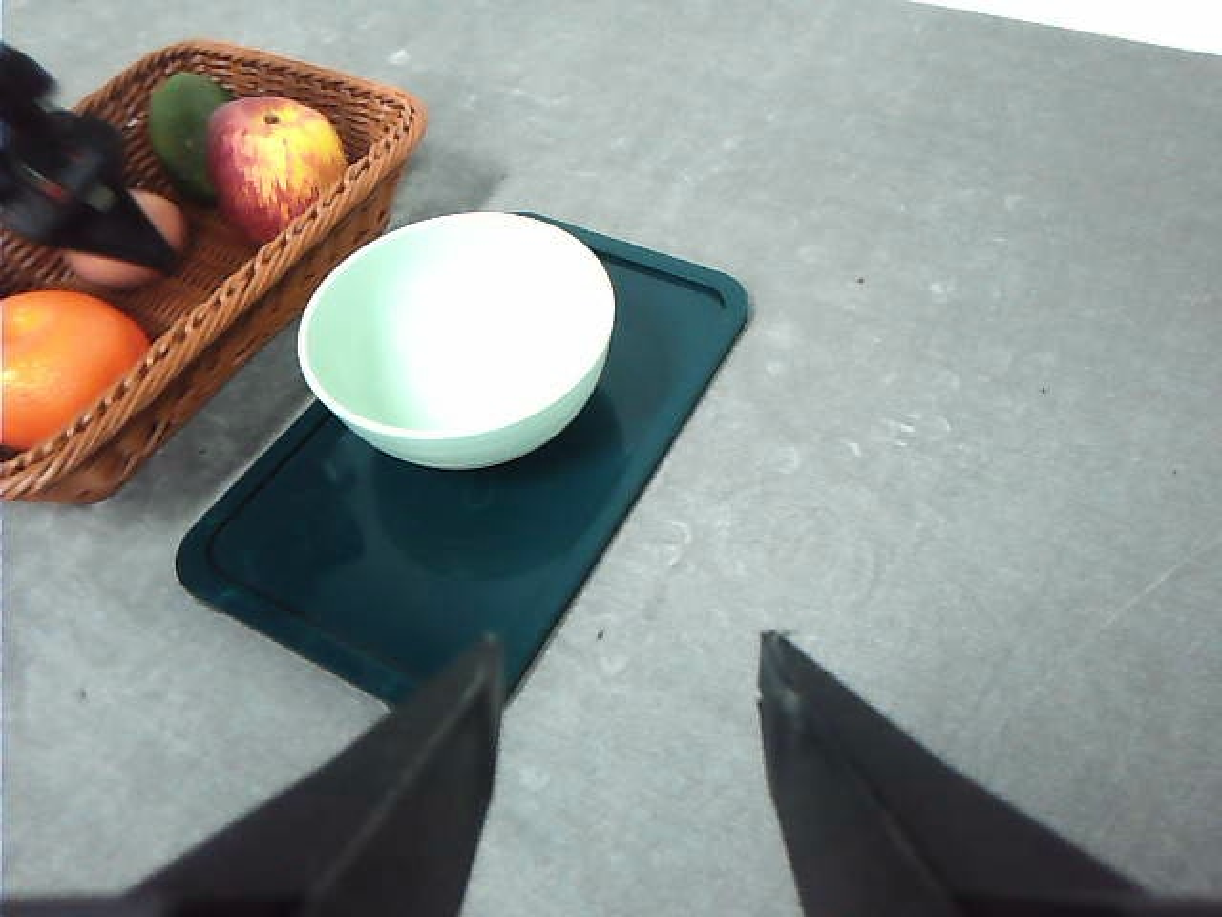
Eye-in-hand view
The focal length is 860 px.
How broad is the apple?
6.6 cm
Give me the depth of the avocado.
46.5 cm
